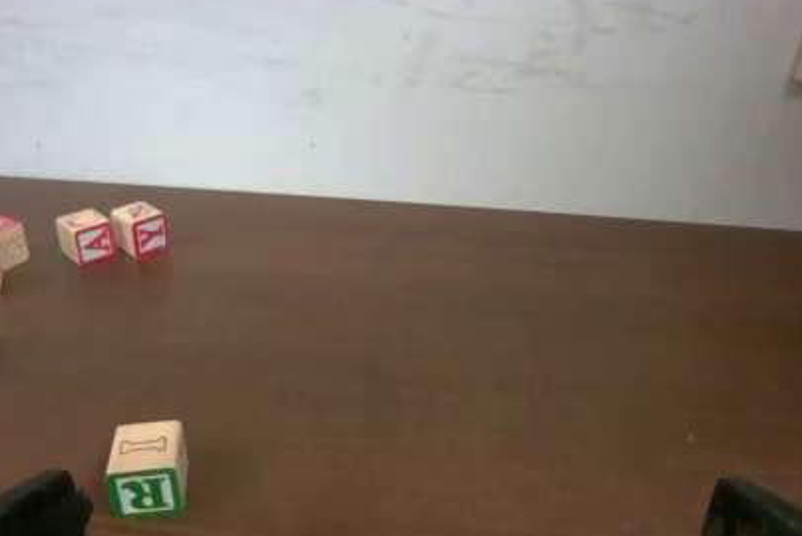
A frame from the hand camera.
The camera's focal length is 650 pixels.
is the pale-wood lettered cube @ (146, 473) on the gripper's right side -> nope
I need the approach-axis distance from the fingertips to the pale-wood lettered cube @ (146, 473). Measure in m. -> Projected onto the approach axis, the distance from the fingertips to the pale-wood lettered cube @ (146, 473) comes to 0.145 m.
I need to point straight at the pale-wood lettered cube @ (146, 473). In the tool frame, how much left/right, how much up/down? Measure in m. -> The sideways and vertical offset from the gripper's axis to the pale-wood lettered cube @ (146, 473) is 0.107 m to the left and 0.126 m down.
